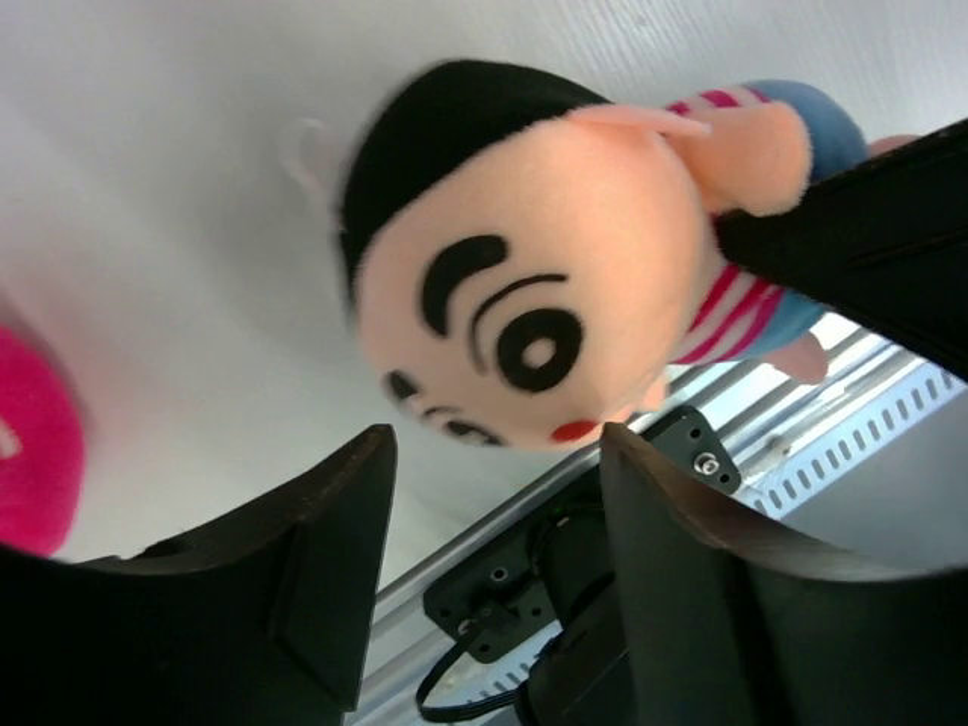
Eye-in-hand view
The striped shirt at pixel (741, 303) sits eighty-four millimetres from the gripper's fingertips.
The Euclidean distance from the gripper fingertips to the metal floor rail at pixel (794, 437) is two hundred eighty-two millimetres.
